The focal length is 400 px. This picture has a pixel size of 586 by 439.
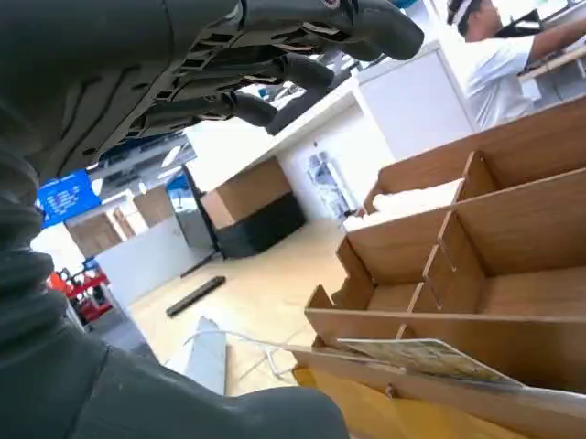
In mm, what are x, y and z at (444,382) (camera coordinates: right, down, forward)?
(62, 67, 159)

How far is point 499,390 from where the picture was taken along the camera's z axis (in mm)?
141

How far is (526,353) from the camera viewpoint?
0.507 ft

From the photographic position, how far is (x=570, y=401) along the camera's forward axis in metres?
0.121

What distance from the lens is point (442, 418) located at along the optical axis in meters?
0.172

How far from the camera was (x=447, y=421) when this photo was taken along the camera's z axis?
17.0 cm

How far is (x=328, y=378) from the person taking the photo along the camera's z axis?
24.3 cm

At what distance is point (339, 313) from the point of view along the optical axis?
244mm

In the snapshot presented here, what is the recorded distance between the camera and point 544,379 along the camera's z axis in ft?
0.506

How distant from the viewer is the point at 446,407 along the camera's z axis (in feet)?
0.543
